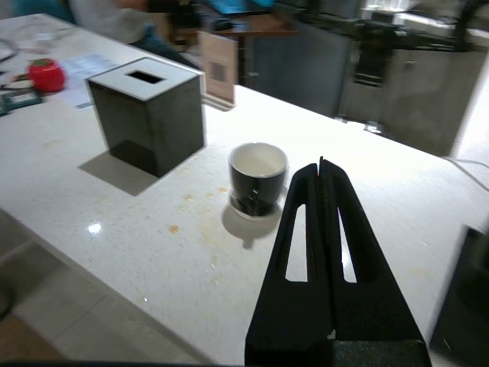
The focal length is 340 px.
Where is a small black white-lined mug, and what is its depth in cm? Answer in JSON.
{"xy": [258, 161], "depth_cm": 53.9}
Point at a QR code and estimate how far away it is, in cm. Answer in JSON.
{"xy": [218, 70], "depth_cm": 79.7}
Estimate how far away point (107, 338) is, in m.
1.191
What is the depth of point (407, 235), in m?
0.553
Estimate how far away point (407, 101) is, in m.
1.837
